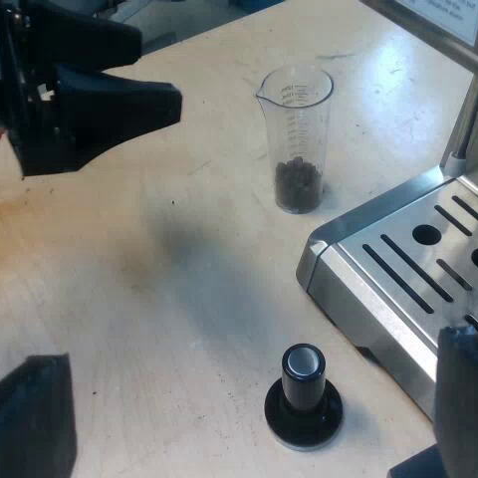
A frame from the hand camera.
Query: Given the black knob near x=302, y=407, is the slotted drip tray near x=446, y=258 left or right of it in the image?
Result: right
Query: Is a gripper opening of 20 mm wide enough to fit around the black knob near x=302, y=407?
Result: nope
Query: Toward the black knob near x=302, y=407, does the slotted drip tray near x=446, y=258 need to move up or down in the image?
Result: down
